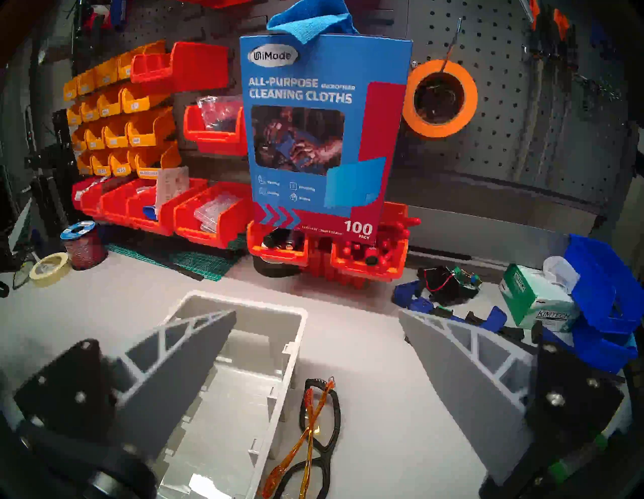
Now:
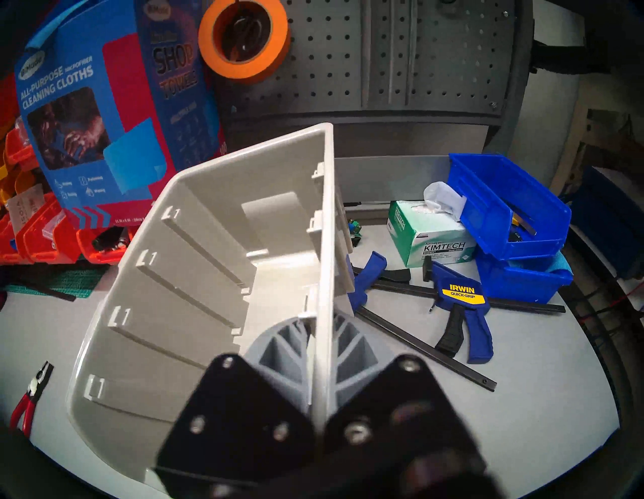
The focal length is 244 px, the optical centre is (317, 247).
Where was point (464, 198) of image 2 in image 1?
[578, 275]
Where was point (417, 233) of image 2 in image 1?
[537, 297]
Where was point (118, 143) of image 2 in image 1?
[347, 167]
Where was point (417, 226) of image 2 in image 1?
[538, 291]
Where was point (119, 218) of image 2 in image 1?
[307, 225]
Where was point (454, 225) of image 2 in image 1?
[566, 297]
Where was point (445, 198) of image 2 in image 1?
[562, 272]
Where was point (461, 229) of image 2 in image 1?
[570, 301]
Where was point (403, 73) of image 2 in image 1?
[548, 159]
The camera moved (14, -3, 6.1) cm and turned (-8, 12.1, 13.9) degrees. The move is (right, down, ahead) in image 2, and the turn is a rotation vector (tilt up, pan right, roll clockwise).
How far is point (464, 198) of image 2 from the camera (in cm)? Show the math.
Same point in image 1: (578, 275)
Lens distortion: too large to triangulate
Depth by eye ≈ 34.7 cm
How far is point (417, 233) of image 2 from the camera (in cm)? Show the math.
Same point in image 1: (537, 297)
Lens distortion: too large to triangulate
Depth by eye ≈ 36.5 cm
